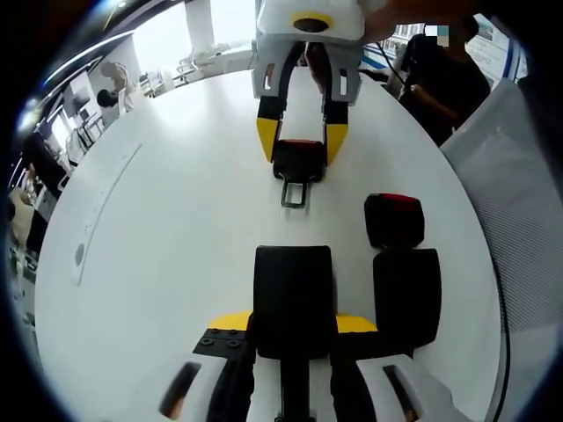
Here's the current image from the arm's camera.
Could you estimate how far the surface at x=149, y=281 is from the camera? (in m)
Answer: ~0.131 meters
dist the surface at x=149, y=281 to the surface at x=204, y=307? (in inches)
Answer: ~2.6 inches
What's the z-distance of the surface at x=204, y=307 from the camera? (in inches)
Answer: ~4.9 inches
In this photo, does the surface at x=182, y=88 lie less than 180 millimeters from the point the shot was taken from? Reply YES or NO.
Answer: NO
